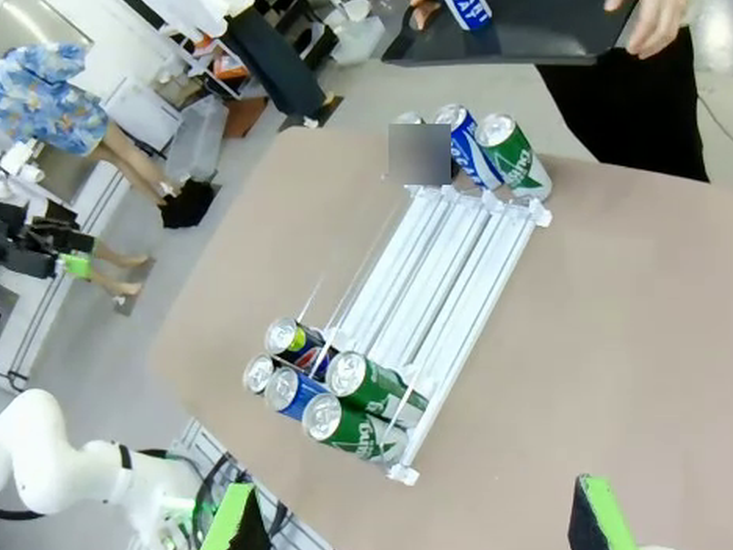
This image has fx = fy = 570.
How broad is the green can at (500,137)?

50 mm

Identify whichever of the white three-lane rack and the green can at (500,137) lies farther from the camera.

the white three-lane rack

